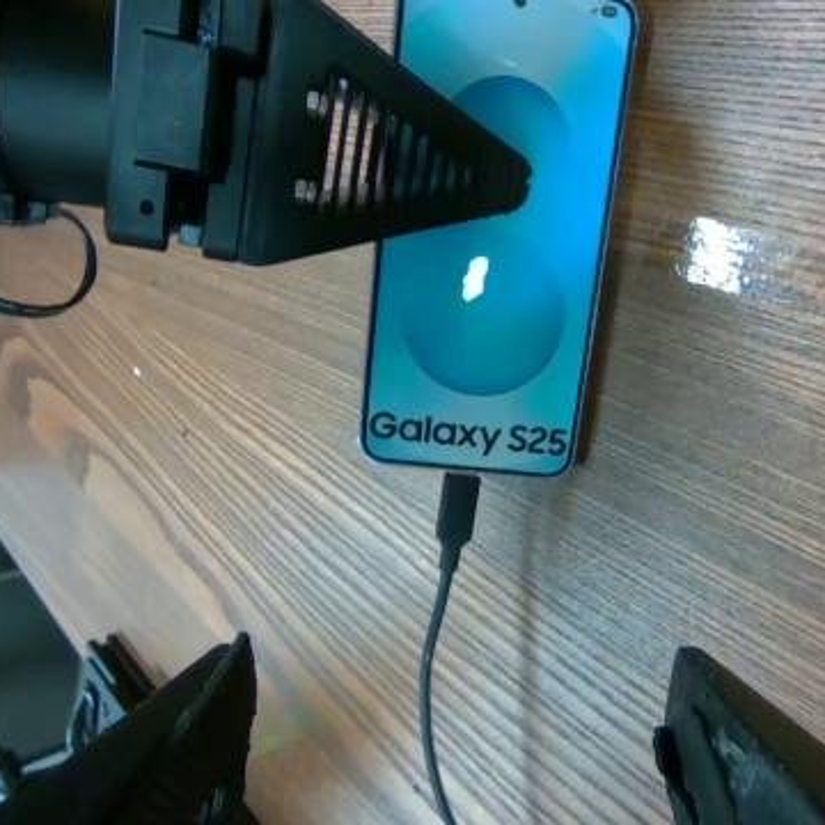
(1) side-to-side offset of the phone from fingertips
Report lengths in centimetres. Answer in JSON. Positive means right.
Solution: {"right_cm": 0.6}
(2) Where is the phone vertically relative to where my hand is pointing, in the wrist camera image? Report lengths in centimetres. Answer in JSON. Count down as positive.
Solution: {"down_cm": -0.7}
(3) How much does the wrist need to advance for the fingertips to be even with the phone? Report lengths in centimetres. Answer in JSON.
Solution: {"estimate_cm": 14.4}
